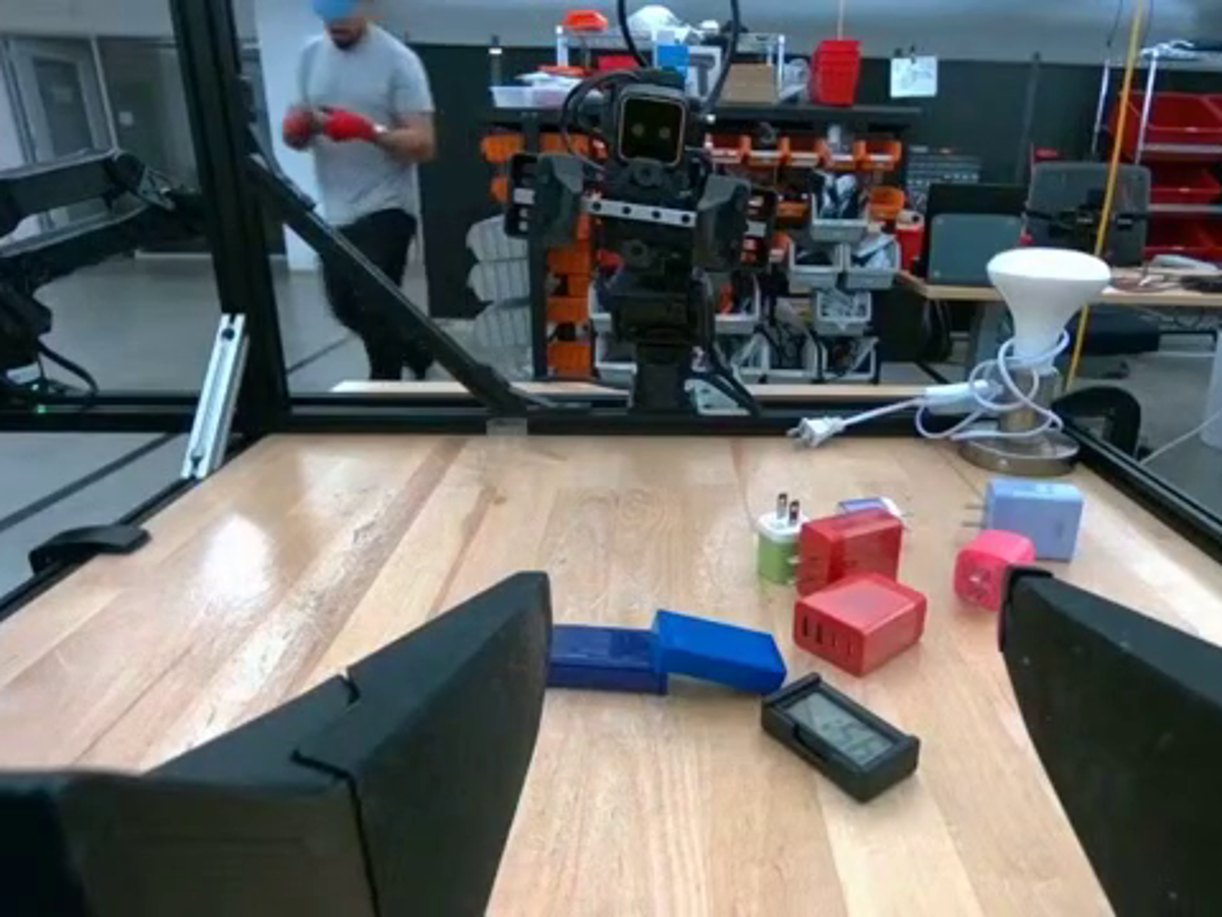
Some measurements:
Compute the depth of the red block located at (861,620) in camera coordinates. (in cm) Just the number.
40.9
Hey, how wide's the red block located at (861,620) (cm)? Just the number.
5.7
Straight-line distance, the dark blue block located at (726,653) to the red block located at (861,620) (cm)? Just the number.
7.4
